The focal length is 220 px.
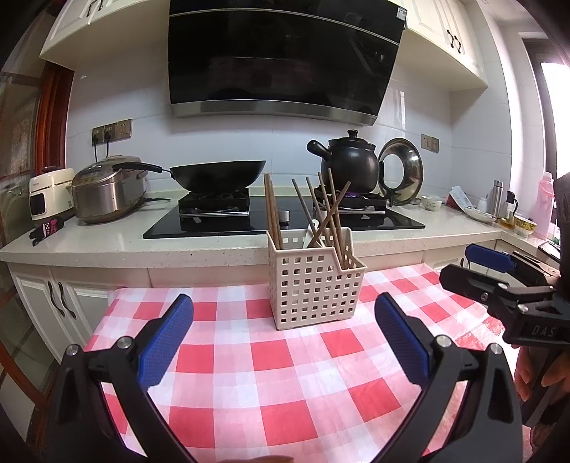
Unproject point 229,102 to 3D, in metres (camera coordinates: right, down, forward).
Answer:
(-0.216, -0.523, 0.737)

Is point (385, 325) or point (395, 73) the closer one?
point (385, 325)

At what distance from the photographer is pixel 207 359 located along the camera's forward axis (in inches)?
10.49

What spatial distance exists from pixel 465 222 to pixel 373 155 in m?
0.534

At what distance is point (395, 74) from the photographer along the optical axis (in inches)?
34.88

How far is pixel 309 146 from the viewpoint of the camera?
25.74 inches

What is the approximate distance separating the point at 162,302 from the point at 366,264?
0.468m

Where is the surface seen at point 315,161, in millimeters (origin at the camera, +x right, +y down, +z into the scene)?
(147, -345, 990)

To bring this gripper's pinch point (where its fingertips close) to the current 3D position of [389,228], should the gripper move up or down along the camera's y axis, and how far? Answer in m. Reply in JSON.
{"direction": "up", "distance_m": 0.053}

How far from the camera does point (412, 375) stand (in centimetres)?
6.4

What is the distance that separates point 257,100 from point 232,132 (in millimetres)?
190

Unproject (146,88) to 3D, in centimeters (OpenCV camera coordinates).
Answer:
(-63.9, -68.0, 70.4)

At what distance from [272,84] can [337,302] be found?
0.790m

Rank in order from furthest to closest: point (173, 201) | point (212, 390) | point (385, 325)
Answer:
1. point (173, 201)
2. point (212, 390)
3. point (385, 325)

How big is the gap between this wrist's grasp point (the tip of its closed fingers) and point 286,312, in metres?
0.213

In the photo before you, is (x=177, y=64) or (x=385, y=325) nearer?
(x=385, y=325)

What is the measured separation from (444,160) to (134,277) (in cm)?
168.7

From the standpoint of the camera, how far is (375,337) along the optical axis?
0.315 meters

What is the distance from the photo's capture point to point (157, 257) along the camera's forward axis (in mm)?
390

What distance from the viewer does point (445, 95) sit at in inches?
37.98

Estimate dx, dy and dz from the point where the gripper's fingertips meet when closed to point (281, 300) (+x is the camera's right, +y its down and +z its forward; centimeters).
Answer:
(-0.3, 6.1, 18.4)

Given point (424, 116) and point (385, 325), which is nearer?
point (385, 325)

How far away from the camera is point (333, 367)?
0.263 m

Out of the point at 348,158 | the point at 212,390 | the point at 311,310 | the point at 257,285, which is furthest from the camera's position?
the point at 348,158

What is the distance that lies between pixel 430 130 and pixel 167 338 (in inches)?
60.24

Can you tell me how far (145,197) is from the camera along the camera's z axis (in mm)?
837

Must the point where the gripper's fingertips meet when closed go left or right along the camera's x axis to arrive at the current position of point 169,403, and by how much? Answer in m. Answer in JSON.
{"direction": "left", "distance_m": 0.142}
